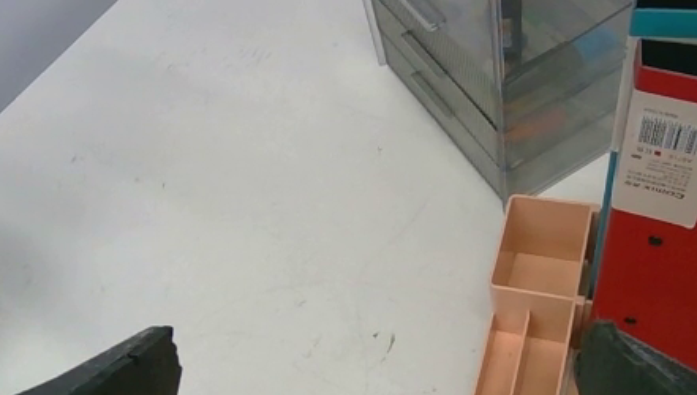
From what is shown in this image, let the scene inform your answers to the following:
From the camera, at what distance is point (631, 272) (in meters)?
0.385

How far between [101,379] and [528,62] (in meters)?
0.444

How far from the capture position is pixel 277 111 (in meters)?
0.776

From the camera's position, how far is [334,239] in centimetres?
65.6

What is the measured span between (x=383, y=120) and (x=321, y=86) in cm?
9.6

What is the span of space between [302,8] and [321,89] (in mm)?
149

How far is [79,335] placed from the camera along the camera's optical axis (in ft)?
2.160

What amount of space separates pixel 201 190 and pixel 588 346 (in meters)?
0.630

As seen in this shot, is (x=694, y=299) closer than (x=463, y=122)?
Yes

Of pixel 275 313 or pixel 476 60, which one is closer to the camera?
pixel 476 60

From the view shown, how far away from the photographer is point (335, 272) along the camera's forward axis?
0.634 meters

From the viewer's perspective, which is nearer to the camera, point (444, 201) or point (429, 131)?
point (444, 201)

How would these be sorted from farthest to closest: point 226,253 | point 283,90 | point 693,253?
point 283,90 > point 226,253 > point 693,253

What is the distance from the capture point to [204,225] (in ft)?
2.309

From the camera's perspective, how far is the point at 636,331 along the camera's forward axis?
424mm

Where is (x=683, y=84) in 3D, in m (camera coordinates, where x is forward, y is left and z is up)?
(0.283, -0.141, 0.047)

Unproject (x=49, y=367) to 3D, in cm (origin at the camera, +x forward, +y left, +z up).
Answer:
(64.5, 28.1, -16.1)

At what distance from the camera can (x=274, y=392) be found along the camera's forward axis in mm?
577

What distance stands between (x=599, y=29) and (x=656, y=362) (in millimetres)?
455

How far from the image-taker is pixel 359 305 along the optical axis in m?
0.607

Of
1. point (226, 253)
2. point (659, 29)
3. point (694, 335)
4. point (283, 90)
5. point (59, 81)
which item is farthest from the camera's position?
point (59, 81)

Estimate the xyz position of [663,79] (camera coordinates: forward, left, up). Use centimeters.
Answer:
(28.6, -13.4, 5.0)

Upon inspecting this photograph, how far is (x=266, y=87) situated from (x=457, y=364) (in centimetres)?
40.7
